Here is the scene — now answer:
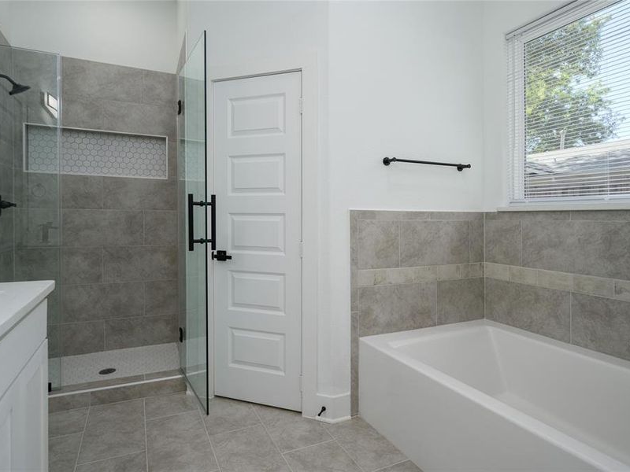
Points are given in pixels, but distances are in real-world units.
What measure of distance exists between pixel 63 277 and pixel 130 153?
3.76 ft

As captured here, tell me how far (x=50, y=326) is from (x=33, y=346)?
1350 millimetres

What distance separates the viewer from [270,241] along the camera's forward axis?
229 centimetres

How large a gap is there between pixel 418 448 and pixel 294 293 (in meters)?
1.03

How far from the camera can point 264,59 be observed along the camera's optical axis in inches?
88.3

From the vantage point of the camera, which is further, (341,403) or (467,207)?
(467,207)

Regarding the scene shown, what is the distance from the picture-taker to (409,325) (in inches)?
93.6

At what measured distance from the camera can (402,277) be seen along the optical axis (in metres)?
2.35

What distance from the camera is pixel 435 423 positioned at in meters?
1.68

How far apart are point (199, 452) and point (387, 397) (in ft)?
3.30

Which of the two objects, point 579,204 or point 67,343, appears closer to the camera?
point 579,204

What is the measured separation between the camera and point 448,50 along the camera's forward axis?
252 cm

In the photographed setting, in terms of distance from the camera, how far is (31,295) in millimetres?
1138

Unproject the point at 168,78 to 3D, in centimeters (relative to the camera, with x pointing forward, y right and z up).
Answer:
(321, -129, 138)

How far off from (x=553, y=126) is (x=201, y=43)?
212 centimetres

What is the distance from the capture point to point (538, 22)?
2.31 m

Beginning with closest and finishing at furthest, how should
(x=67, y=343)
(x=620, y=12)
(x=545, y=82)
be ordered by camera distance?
(x=620, y=12), (x=545, y=82), (x=67, y=343)

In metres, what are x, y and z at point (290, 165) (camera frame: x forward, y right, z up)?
(2.23, -0.15, 0.43)

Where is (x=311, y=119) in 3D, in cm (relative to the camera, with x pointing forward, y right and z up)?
(218, -2, 68)

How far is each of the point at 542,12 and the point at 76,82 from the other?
334 cm

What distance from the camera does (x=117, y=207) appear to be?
3.07 meters

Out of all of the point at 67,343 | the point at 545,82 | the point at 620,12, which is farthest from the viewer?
the point at 67,343
